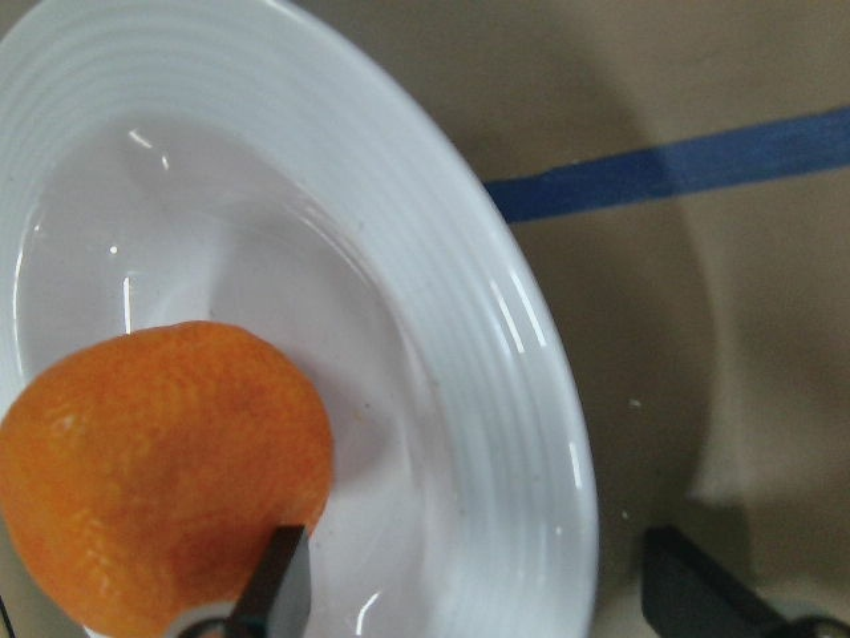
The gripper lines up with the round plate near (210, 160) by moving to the left.
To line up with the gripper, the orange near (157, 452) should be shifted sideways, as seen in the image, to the right.
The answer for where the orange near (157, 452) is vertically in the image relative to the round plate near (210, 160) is down.
